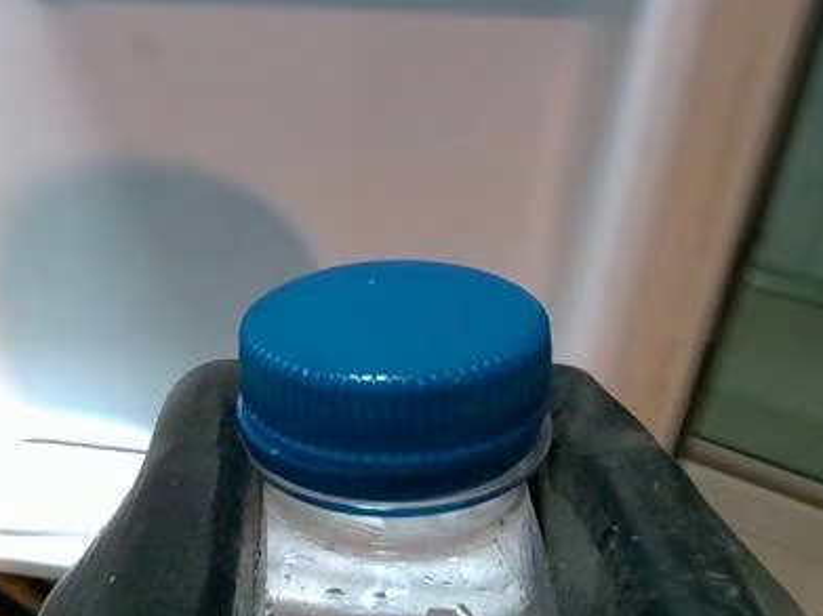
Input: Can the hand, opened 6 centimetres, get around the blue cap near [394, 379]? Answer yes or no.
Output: yes
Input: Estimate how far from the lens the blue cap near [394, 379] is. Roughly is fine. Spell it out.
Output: seven centimetres
